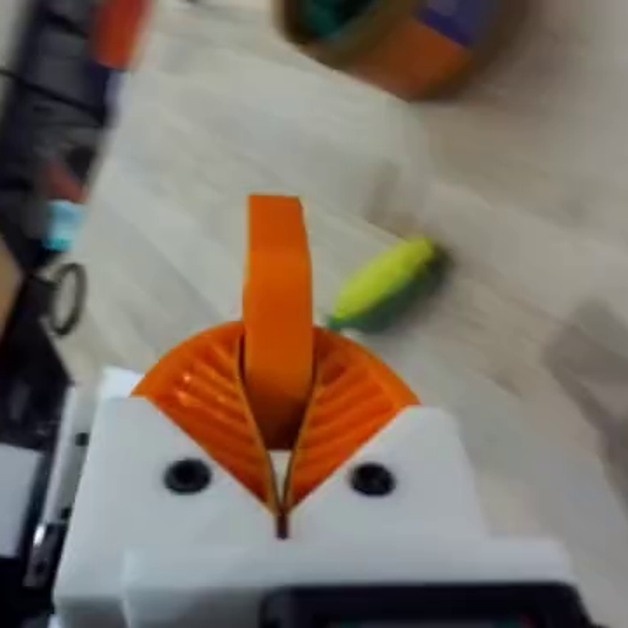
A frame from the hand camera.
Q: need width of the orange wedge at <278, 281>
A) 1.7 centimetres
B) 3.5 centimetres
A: A
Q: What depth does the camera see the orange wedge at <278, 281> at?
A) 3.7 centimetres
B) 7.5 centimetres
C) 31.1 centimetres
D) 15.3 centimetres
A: D
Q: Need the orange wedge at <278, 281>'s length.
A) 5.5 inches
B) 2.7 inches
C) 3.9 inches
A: B
